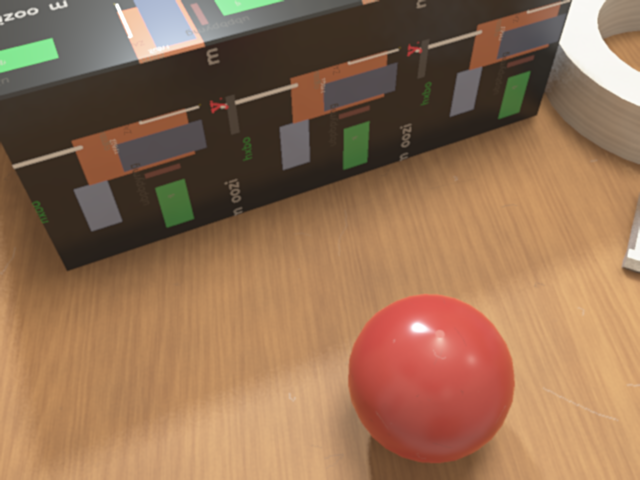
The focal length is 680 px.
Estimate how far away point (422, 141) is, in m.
0.253
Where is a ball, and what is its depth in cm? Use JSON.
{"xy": [431, 378], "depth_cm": 15.6}
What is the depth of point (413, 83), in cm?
22.9
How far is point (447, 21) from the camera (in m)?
0.215
